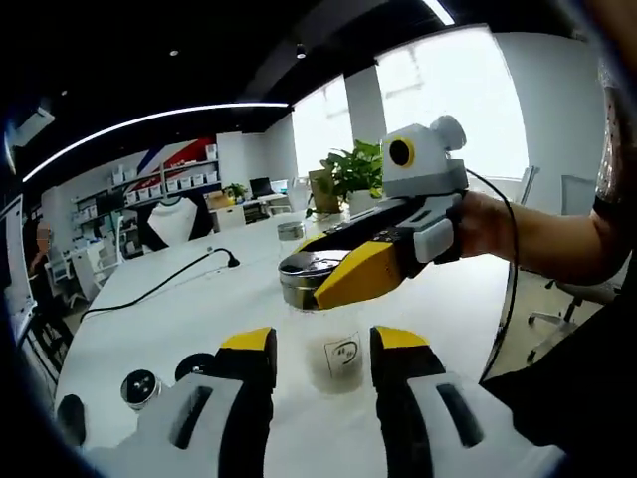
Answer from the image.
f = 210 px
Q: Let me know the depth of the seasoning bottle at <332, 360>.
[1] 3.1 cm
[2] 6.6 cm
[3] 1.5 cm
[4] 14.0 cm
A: 4
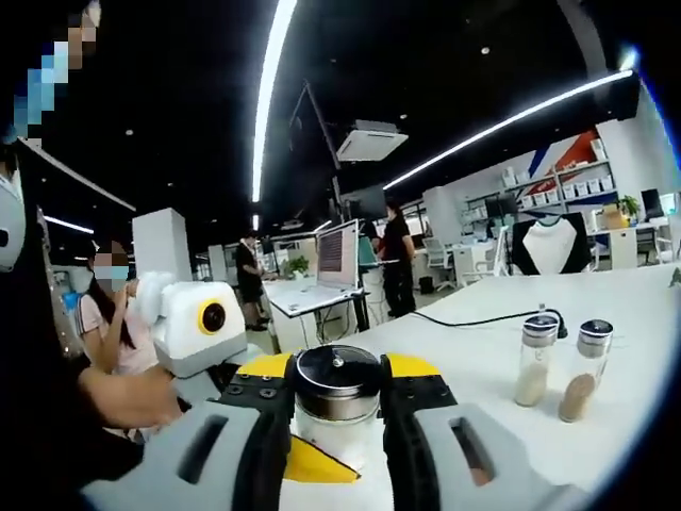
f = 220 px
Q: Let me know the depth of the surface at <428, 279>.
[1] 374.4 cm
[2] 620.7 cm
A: 1
